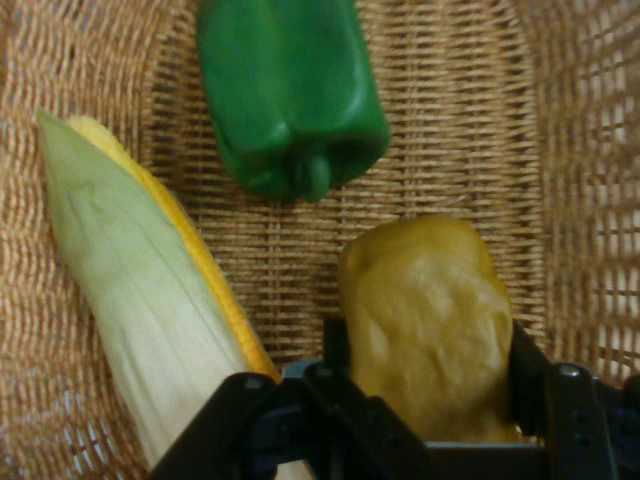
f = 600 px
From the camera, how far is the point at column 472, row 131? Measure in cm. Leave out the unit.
26.3
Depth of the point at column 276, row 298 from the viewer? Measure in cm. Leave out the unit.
26.0
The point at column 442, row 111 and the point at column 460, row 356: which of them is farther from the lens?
point at column 442, row 111
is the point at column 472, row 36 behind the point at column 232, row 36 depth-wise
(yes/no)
yes
